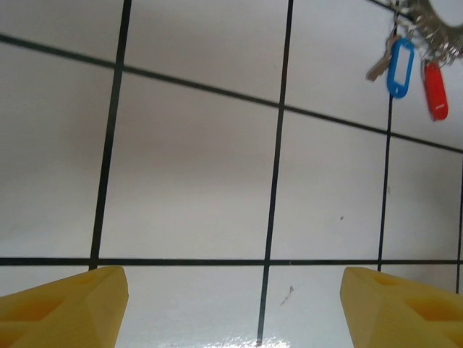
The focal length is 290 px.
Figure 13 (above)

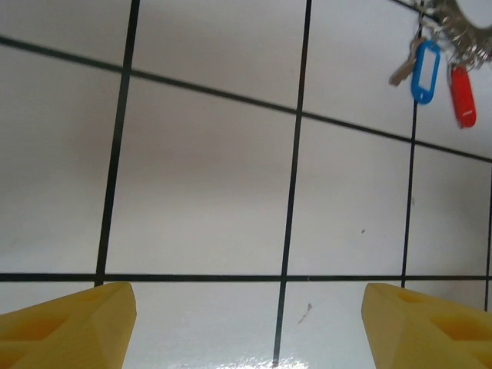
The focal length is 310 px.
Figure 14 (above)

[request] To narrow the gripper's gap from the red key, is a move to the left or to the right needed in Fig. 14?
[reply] Right.
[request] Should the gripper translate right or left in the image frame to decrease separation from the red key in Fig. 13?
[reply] Right.
